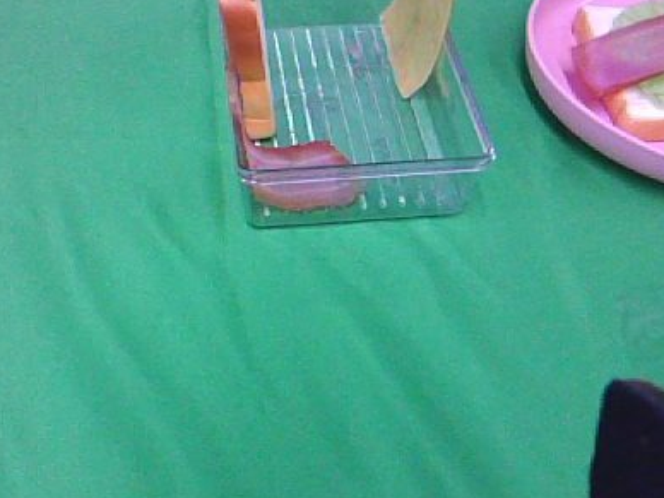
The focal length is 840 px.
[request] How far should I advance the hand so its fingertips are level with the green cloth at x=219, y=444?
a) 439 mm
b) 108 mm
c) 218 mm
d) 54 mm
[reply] c) 218 mm
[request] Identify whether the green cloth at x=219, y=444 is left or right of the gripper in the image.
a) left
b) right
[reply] a) left
